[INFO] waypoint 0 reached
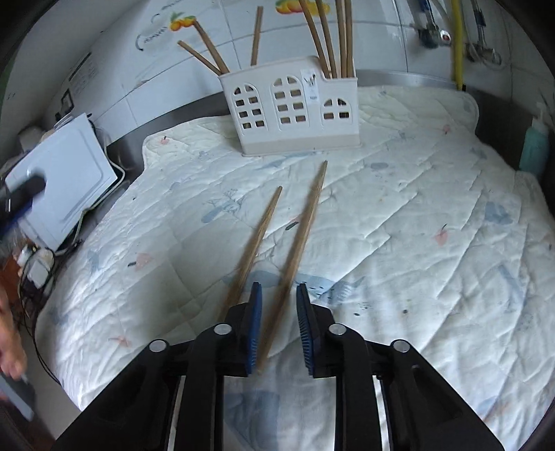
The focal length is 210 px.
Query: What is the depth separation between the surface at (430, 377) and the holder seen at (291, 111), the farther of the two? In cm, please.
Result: 21.6
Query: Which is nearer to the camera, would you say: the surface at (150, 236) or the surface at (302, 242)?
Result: surface at (302, 242)
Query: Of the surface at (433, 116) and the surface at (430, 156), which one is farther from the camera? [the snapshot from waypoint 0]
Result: surface at (433, 116)
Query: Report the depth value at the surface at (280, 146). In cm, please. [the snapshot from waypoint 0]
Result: 30.2
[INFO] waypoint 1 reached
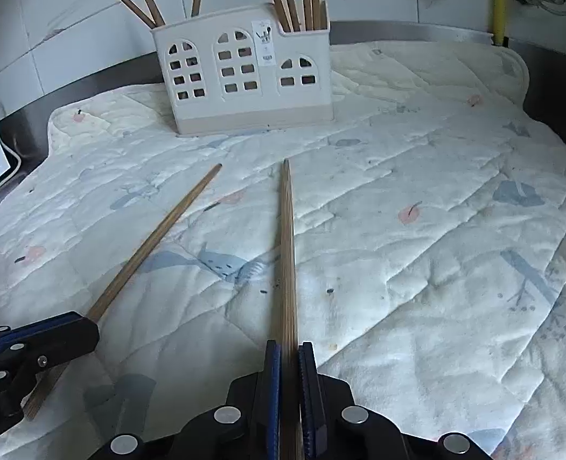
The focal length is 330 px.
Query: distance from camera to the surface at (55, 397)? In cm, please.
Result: 11.7
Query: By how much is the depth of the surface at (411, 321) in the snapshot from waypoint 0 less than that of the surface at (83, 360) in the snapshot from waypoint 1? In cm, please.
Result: 3.2
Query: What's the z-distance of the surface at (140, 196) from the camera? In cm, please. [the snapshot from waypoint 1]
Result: 26.7
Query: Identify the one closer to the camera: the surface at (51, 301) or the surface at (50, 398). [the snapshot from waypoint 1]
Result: surface at (50, 398)
